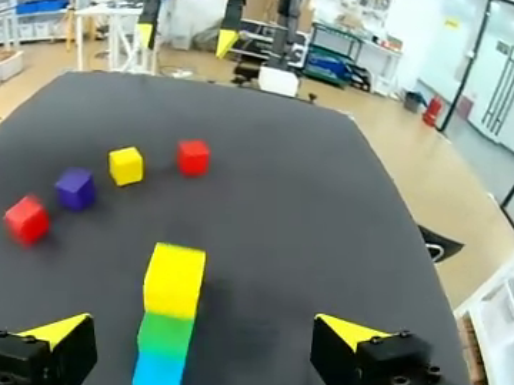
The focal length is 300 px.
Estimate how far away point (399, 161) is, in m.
2.305
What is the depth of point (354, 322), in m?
0.252
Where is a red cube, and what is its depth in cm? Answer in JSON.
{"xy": [26, 217], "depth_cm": 24.3}
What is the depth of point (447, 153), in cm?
283.7
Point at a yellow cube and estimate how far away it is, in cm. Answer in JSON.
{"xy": [127, 166], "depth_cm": 32.7}
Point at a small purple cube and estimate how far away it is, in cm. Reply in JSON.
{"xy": [77, 184], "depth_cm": 28.5}
